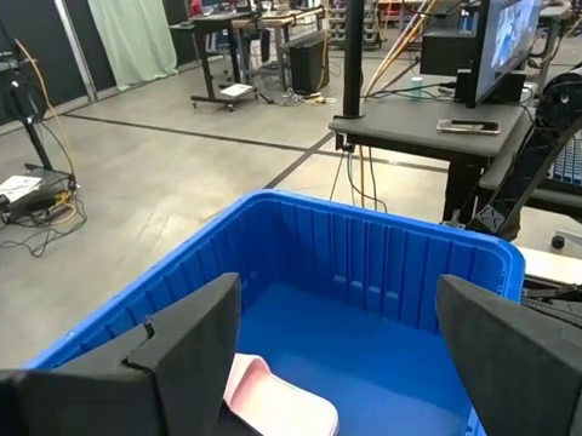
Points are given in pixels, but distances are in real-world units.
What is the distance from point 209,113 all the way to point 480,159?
376.0cm

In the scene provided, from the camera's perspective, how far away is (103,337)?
0.471 meters

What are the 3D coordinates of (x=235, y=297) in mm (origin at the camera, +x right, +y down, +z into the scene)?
(-14, 20, 99)

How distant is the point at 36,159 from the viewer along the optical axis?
3431 mm

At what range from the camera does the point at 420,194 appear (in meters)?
2.533

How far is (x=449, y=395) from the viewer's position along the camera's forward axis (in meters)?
0.543

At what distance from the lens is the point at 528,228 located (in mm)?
2102

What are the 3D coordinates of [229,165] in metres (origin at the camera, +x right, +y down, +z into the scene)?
(-0.484, -0.420, 3.152)

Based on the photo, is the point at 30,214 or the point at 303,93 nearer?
the point at 30,214

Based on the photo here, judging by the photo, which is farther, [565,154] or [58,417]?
[565,154]

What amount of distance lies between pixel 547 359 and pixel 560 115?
53.2 centimetres

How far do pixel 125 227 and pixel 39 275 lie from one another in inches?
21.57

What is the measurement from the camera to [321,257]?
26.78 inches

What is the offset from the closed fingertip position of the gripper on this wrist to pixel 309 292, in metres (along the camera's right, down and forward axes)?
(0.022, 0.120, 0.630)

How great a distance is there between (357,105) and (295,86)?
3467 mm

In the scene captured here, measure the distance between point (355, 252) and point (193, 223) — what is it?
2.013 m

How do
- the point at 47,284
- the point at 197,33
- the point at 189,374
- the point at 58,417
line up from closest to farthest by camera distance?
the point at 58,417 → the point at 189,374 → the point at 47,284 → the point at 197,33

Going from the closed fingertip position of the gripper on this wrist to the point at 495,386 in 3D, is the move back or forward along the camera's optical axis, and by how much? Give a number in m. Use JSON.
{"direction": "back", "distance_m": 0.031}

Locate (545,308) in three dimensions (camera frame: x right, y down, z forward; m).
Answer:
(0.367, 0.130, 0.549)

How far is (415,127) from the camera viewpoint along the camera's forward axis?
1.010 m

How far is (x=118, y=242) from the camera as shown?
2413 millimetres

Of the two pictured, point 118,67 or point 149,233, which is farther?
point 118,67

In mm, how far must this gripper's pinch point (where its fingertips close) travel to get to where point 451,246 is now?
482

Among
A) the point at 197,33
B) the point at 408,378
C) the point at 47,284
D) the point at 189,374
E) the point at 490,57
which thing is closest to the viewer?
the point at 189,374

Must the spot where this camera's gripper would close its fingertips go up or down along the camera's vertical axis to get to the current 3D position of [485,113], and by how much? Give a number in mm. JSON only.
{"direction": "up", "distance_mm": 305}

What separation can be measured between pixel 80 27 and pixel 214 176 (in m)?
3.169

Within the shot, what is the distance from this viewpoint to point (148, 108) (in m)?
4.579
